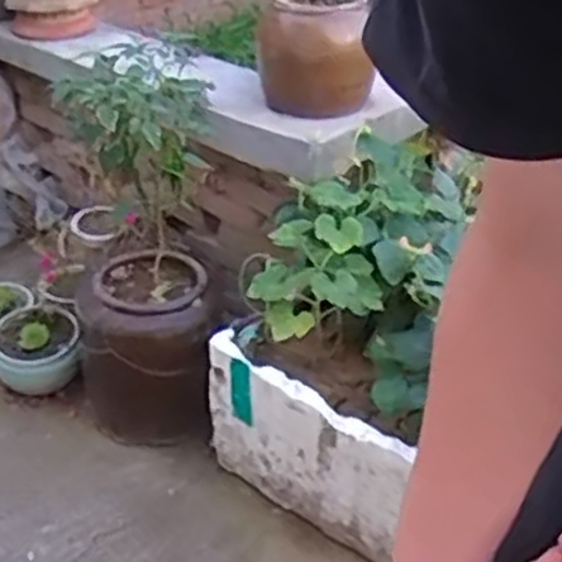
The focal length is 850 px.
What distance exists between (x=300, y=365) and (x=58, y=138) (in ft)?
3.41

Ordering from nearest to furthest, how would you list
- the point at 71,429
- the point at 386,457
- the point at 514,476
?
the point at 514,476 < the point at 386,457 < the point at 71,429

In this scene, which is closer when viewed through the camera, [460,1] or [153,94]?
[460,1]

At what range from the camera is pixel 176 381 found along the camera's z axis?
1.52 meters

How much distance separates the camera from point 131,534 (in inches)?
54.99

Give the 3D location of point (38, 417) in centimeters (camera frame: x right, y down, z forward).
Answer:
(-46.0, 25.8, 158.0)

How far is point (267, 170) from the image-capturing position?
1.63 m

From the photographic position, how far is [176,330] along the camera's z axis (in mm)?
1486

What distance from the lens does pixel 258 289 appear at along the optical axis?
1345mm

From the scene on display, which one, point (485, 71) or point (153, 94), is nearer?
point (485, 71)

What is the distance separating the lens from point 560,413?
20.42 inches

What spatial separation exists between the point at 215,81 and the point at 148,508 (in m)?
0.79

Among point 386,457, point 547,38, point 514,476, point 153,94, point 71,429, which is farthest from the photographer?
point 71,429

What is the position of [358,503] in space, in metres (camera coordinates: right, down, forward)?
(0.117, 0.340, 1.324)

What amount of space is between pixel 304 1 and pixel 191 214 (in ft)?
1.72

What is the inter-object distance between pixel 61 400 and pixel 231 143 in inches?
23.24

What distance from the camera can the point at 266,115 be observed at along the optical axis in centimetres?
168.9

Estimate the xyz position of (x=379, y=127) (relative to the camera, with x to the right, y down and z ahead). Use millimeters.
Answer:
(184, -293, 1636)

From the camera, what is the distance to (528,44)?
1.151 feet

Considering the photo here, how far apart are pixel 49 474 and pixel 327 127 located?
2.580 feet

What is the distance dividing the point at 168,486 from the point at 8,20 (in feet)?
3.83

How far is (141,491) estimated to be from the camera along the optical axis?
147.8cm

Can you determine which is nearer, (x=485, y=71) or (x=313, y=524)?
(x=485, y=71)
